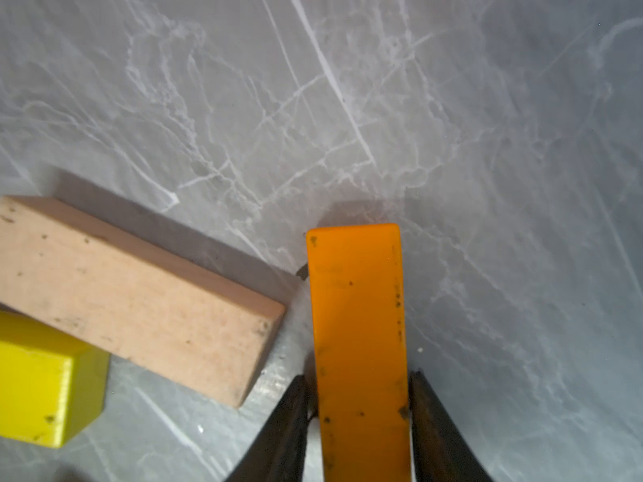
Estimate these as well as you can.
Input: Give the two-axis move, ignoring depth, that centers the gripper on the tan block near x=129, y=300. I need it in cm.
Output: Needs 7.4 centimeters left and 3.3 centimeters up to point at the tan block near x=129, y=300.
Input: Give the two-axis move, ignoring depth, that centers the gripper on the orange block near x=355, y=300. I need it in cm.
Output: Needs 0.2 centimeters left and 3.5 centimeters up to point at the orange block near x=355, y=300.
Input: Compute the depth of the tan block near x=129, y=300 in camera coordinates. I need it in cm.
Output: Looks like 8.5 centimeters.
